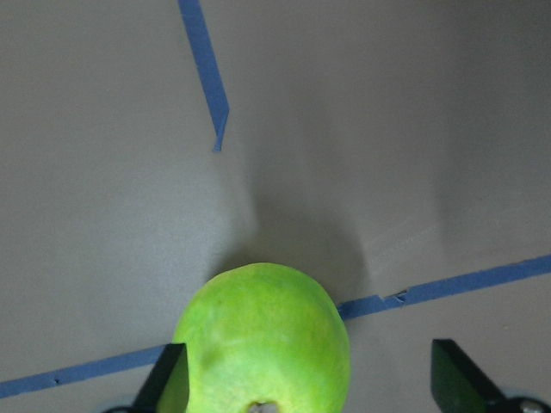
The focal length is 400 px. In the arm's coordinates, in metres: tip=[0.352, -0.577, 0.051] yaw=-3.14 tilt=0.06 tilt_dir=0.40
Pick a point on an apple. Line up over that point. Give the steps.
Apple: pixel (263, 340)
Going straight down, the gripper lands at: (306, 350)
Offset right in the image ≈ -0.016 m
Offset up in the image ≈ 0.009 m
Image right, in the arm's axes = (cos(yaw), sin(yaw)) = (cos(-3.14), sin(-3.14)) = (-1.000, -0.002)
Image up, in the arm's axes = (-sin(yaw), cos(yaw)) = (0.002, -1.000)
Move = offset right × image right + offset up × image up = -0.016 × (-1.000, -0.002) + 0.009 × (0.002, -1.000) = (0.016, -0.009) m
New position = tip + move = (0.352, -0.577) + (0.016, -0.009) = (0.368, -0.586) m
Distance to move = √(0.016² + (-0.009)²) = 0.018 m
Lined up to begin with (within 0.02 m)? 0.018 < 0.02, so yes
